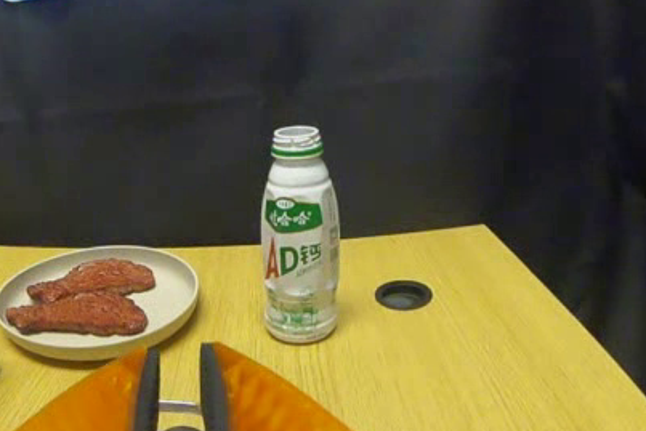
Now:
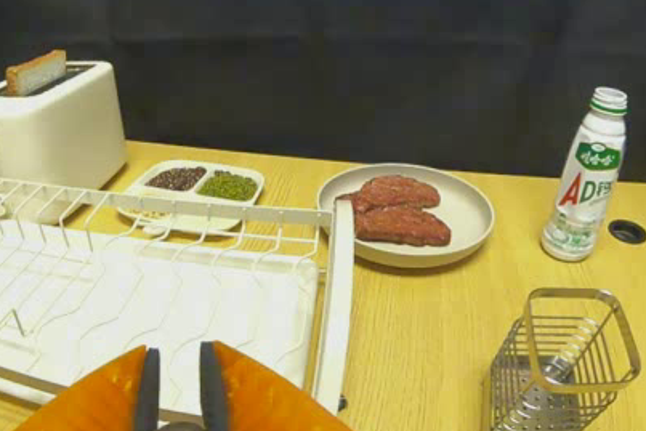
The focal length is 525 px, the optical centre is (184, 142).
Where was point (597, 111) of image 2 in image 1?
[281, 159]
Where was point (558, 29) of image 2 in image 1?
[296, 69]
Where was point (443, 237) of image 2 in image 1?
[133, 325]
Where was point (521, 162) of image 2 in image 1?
hidden
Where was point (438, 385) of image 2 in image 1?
out of view
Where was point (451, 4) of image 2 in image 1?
[161, 60]
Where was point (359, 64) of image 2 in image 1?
[74, 140]
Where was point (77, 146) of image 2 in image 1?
out of view
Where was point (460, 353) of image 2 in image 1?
out of view
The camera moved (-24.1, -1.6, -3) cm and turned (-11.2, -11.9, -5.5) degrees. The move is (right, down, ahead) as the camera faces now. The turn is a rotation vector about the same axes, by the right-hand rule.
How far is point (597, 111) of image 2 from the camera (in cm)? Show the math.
Match in image 1: (281, 159)
Lens distortion: too large to triangulate
Depth by eye: about 38.6 cm
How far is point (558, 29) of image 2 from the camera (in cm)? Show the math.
Match in image 1: (296, 69)
Lens distortion: too large to triangulate
Depth by eye: about 56.5 cm
